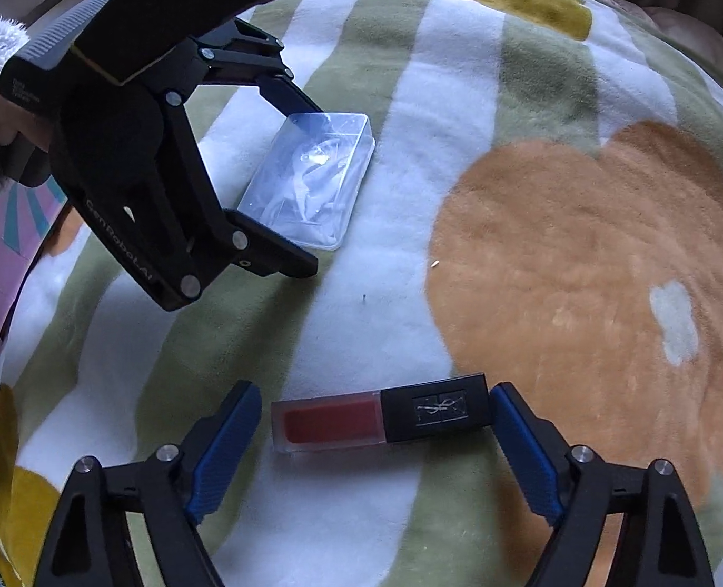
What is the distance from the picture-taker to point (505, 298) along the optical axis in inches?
5.15

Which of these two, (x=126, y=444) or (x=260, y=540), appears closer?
(x=260, y=540)

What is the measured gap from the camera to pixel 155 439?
12.5 centimetres

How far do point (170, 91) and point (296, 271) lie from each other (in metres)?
0.094

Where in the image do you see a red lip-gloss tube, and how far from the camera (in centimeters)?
(380, 415), 10.6 centimeters

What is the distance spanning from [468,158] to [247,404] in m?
0.160

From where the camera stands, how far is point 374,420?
0.346 feet

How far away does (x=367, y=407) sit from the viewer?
0.108 m

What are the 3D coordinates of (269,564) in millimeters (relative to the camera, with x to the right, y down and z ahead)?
(-39, 111, 93)

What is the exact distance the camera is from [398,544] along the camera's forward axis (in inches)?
3.75

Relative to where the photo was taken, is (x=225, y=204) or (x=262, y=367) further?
(x=225, y=204)

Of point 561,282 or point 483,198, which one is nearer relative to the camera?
point 561,282

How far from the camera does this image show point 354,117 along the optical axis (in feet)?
0.526

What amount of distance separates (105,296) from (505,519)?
248mm

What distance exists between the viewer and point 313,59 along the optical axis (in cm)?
21.2

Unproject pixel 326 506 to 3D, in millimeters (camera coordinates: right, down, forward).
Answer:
(-15, 84, 107)

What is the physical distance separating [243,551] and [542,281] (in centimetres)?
18.0

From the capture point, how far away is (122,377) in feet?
0.456
